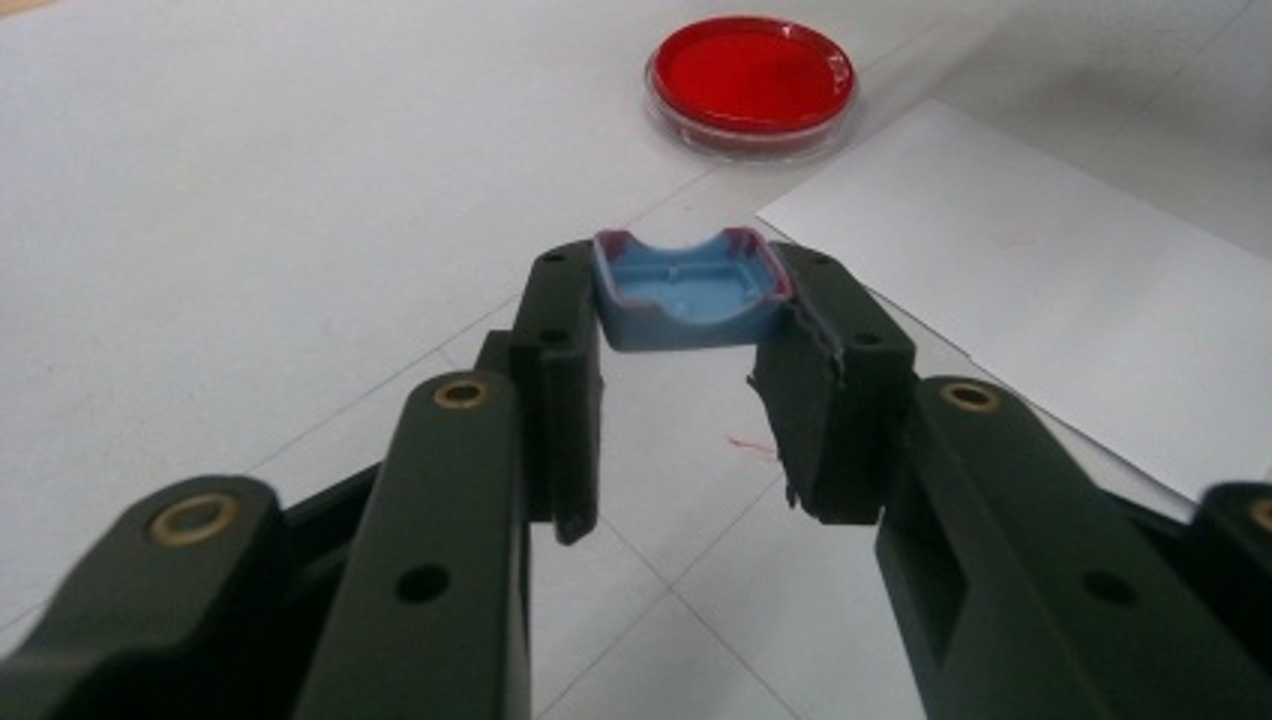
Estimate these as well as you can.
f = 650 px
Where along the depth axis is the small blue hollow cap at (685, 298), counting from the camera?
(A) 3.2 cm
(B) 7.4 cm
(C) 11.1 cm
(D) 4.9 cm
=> (C) 11.1 cm
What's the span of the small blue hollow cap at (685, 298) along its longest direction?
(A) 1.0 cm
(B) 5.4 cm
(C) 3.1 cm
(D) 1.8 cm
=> (C) 3.1 cm
